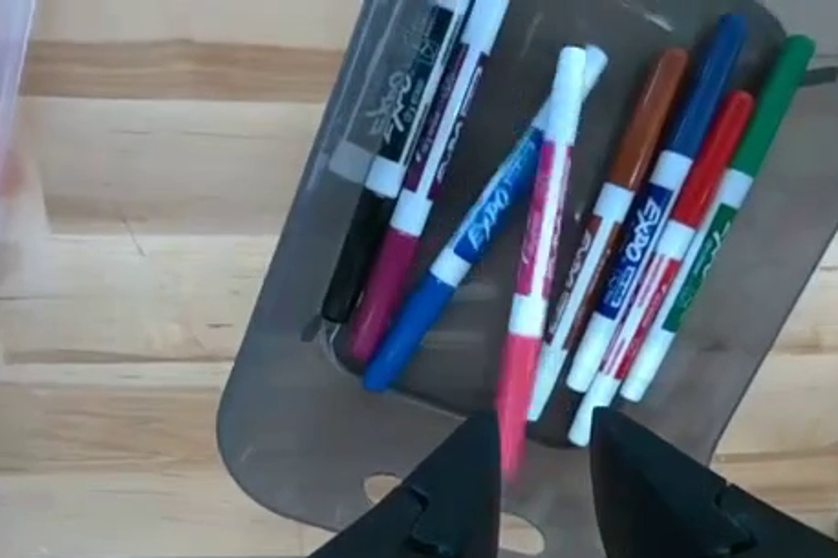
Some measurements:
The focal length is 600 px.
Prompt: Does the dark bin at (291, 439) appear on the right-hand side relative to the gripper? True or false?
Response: False

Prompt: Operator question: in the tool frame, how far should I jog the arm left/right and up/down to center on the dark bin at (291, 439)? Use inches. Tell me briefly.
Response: It's 3.5 in left and 2.5 in down.

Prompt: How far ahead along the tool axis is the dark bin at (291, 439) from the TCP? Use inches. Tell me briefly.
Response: About 4.0 in.

